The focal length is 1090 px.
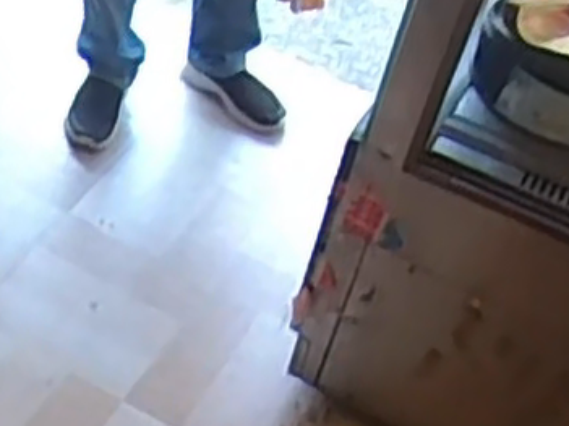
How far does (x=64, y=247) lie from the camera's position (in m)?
1.985

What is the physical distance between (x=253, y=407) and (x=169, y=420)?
144 mm

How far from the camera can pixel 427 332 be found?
1.577 m

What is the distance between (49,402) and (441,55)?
83.5 centimetres

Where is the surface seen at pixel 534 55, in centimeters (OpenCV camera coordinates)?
(32.7, -20.9, 152.8)

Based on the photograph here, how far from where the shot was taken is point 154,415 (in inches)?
69.67

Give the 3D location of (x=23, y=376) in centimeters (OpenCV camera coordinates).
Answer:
(-42.9, 27.1, 175.1)

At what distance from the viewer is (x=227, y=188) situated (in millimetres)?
2167

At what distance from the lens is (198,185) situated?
7.077 feet

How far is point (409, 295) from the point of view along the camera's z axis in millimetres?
1568

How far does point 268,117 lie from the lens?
7.596 feet

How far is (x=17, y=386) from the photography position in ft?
5.690

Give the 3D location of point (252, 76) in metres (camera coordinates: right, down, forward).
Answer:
(-0.073, -0.291, 2.351)

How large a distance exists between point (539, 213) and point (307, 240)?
0.691 m

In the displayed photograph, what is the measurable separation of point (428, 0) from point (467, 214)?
312mm

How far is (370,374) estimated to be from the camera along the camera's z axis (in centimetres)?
169.1
